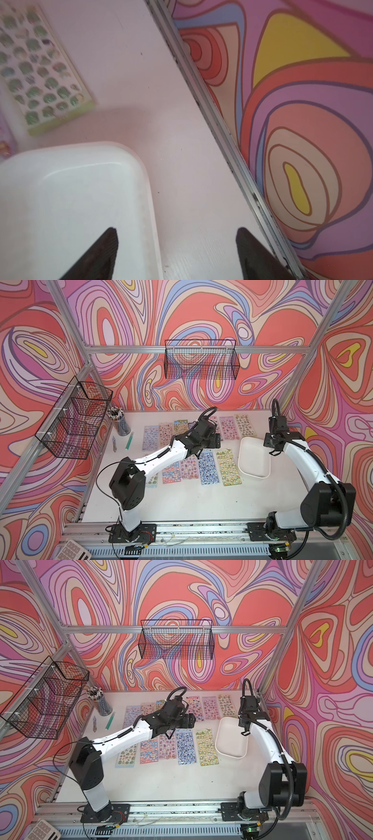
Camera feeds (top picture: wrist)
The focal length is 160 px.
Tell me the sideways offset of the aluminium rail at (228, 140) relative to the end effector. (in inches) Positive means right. 4.1
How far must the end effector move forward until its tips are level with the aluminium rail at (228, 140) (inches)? 9.5
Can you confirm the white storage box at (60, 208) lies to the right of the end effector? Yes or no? No.
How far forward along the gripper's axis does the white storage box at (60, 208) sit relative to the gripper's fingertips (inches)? 3.8
